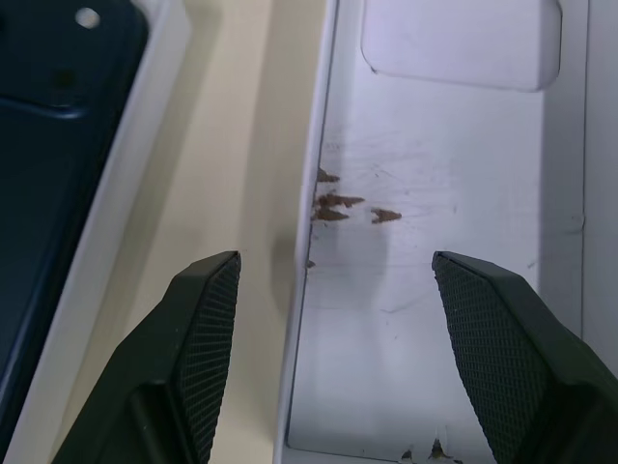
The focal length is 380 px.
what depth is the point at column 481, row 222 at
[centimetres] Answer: 13.3
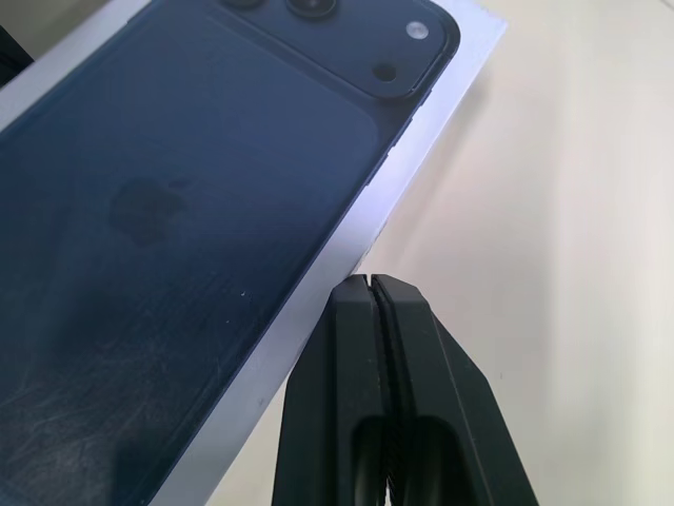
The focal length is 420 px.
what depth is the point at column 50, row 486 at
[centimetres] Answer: 7.4
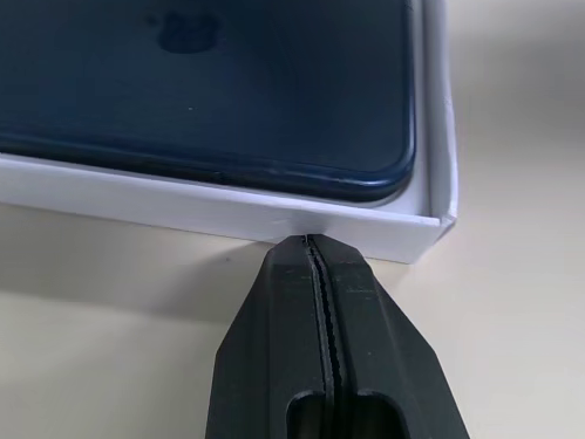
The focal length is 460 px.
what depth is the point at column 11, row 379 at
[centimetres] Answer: 8.7
